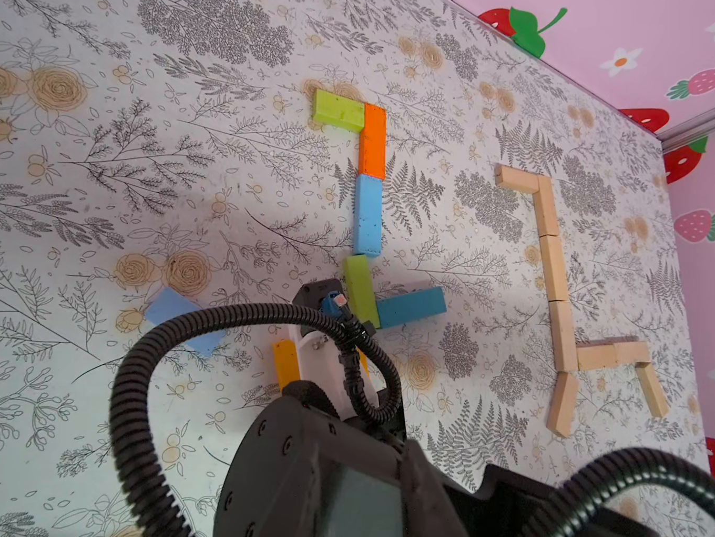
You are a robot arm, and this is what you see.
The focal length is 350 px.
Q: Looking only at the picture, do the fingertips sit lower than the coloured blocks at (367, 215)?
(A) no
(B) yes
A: (B) yes
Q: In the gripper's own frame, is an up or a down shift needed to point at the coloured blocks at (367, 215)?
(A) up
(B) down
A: (B) down
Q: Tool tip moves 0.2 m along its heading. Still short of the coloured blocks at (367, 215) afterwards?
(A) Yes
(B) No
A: (A) Yes
